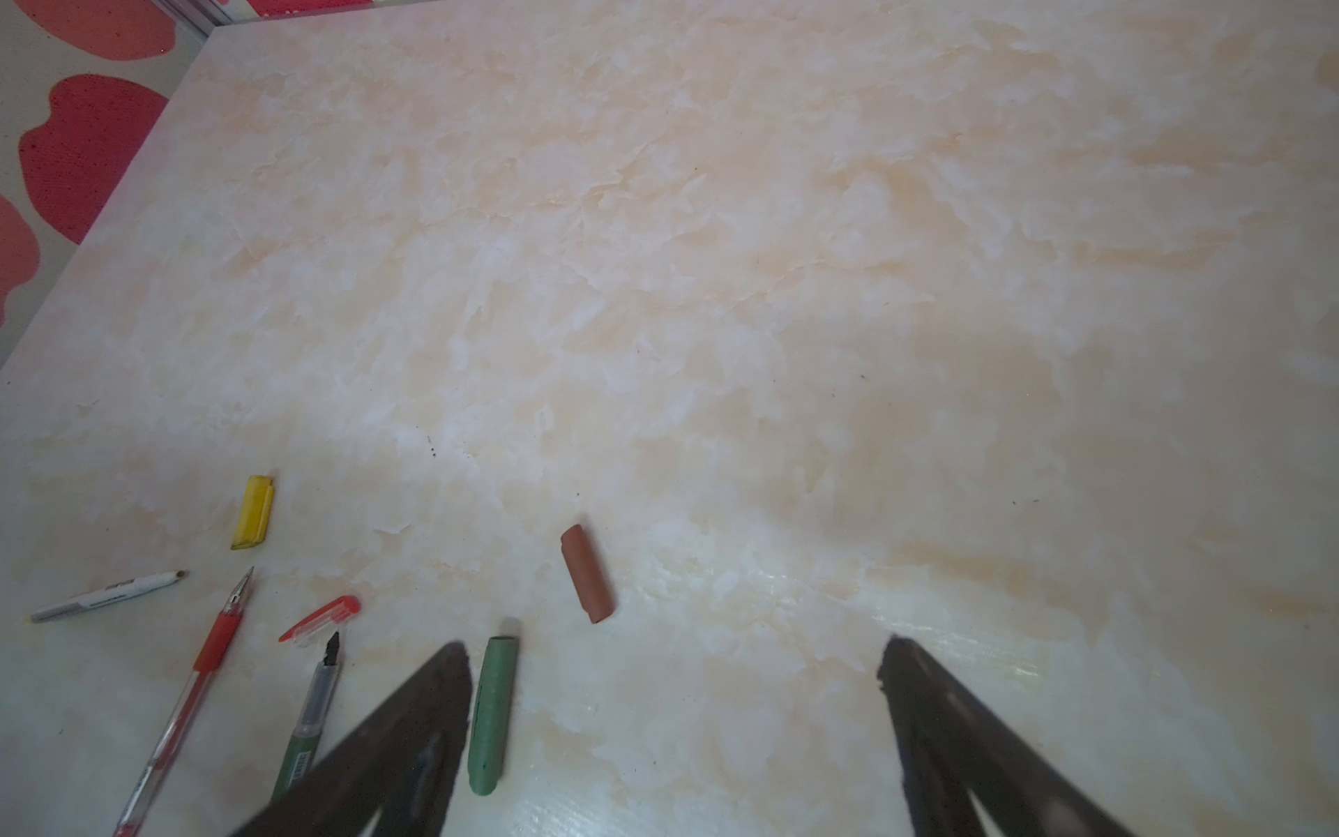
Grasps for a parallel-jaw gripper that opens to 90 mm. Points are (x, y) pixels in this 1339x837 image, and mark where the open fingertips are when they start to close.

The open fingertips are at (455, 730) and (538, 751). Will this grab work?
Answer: Yes

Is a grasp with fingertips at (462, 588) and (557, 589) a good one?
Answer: No

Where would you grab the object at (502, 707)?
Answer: [[450, 708], [551, 711]]

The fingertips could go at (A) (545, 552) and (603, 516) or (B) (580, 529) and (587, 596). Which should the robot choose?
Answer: A

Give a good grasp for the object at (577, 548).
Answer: [[559, 580], [609, 544]]

